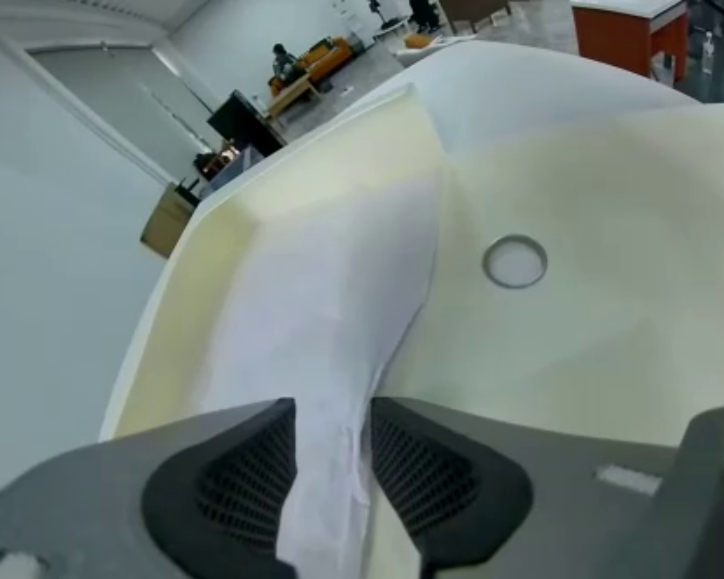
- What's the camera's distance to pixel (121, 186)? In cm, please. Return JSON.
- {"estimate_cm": 96.5}
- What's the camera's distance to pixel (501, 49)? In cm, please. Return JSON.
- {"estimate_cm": 20.5}
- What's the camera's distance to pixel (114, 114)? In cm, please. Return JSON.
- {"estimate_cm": 130.2}
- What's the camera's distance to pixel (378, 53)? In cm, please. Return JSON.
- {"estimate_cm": 359.9}
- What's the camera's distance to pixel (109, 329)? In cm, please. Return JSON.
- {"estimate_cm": 65.1}
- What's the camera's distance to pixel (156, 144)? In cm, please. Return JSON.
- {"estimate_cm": 170.9}
